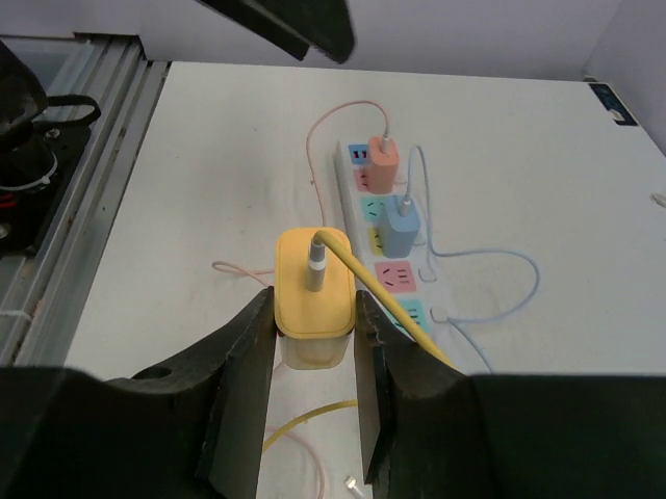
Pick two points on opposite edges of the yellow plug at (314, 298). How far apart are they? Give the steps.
Real span ≈ 2.6 cm
Edge pixels: (275, 298), (354, 298)
Apparent span = 354 - 275 = 79 px
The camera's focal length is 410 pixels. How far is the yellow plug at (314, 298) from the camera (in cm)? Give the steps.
Depth = focal length * real span / apparent span = 410 * 2.6 / 79 = 13.5 cm
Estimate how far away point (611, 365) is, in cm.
37.0
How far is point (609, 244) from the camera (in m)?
0.457
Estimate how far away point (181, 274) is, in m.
0.392
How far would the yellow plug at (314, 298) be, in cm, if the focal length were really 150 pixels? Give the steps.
Depth = focal length * real span / apparent span = 150 * 2.6 / 79 = 4.9 cm
